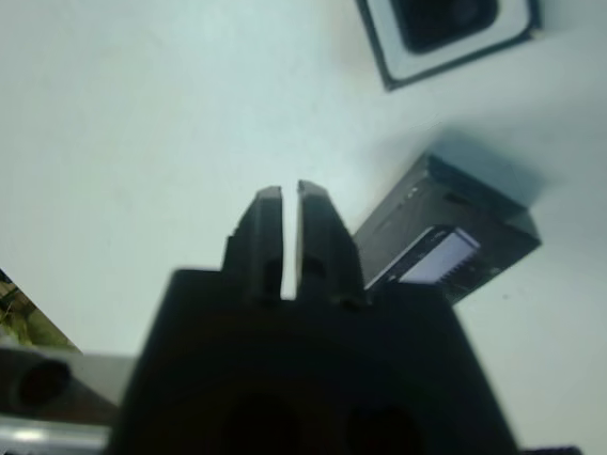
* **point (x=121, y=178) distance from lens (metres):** 0.229
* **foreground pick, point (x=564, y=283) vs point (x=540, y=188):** point (x=540, y=188)
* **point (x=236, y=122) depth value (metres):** 0.174
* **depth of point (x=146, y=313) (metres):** 0.338
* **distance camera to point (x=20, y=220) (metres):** 0.308
